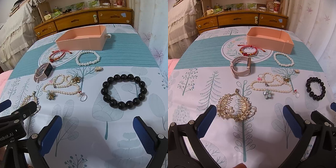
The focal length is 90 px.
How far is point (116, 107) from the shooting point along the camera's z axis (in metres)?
0.158

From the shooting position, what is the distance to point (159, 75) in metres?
0.174

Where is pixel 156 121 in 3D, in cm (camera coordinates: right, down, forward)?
(13.4, 6.7, 11.9)

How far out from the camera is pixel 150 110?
13.6 centimetres

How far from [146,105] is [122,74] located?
95 mm

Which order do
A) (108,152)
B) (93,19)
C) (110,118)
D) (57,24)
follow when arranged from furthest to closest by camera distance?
(57,24), (93,19), (110,118), (108,152)

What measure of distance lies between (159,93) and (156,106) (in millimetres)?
34

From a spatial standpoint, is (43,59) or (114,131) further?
(43,59)

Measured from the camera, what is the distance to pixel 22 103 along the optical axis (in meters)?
0.231

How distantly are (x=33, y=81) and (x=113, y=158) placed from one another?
306mm

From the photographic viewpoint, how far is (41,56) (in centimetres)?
37.6

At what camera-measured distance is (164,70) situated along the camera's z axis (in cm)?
27.7

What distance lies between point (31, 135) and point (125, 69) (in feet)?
0.936

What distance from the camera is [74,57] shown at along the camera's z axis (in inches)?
11.33

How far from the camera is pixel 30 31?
3.274 ft

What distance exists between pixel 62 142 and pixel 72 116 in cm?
5.7

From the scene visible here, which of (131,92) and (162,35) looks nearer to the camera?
(131,92)

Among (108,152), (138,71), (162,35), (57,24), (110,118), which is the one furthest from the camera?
(57,24)

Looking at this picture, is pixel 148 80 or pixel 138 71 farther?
pixel 138 71

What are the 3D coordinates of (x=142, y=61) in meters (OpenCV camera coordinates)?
(0.162, -0.067, 0.214)

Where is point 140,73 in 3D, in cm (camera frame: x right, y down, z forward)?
(13.6, -2.8, 19.1)

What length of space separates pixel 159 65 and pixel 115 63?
28.8cm

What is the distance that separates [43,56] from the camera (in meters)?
0.363
